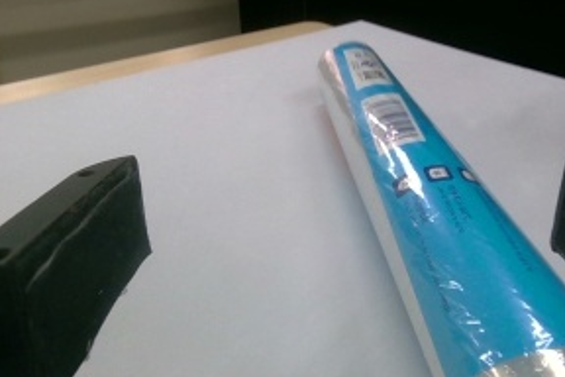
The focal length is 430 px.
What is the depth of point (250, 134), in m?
0.333
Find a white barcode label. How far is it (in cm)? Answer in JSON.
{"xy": [393, 128], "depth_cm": 23.3}
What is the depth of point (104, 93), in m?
0.379
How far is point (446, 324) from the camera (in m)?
0.143
